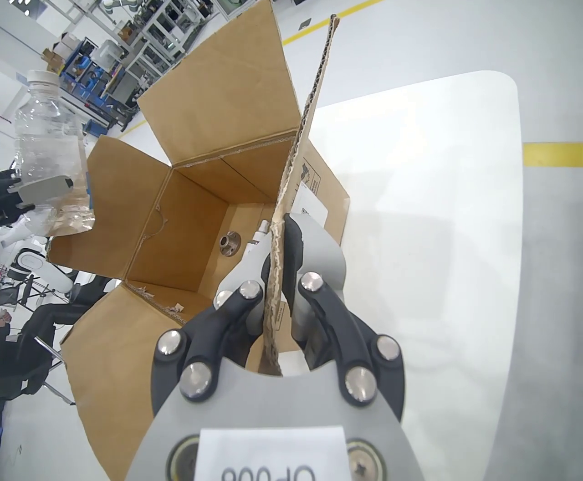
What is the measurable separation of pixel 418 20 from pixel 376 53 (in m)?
0.329

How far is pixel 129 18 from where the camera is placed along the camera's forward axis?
145.28 inches

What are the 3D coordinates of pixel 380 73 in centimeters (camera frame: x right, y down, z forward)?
(61.8, -98.2, 126.5)

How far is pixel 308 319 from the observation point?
0.083 metres

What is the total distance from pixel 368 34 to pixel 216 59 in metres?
1.876

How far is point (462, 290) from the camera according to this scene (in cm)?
23.0

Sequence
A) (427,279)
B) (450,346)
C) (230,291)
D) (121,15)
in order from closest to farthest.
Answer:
(230,291)
(450,346)
(427,279)
(121,15)

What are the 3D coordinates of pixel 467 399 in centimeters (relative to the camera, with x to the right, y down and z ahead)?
(18.8, 16.5, 19.6)

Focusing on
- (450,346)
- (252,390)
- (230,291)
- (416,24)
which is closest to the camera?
(252,390)

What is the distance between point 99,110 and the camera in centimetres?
454.2

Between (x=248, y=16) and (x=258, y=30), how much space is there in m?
0.018

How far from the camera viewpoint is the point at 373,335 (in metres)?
0.072

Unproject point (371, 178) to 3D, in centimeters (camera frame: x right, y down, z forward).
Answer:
(14.5, -8.7, 34.3)

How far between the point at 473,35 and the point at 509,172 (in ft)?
4.738

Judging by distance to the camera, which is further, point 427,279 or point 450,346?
point 427,279

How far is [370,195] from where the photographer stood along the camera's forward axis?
334 millimetres

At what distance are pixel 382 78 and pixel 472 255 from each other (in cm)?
143.9

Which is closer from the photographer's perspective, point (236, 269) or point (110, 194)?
point (236, 269)

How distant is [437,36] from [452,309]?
1.680 meters

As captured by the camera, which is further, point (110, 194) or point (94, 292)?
point (94, 292)

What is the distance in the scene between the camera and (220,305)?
0.267 feet

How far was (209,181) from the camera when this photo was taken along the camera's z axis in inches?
16.60

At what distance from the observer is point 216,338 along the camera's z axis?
0.226 feet
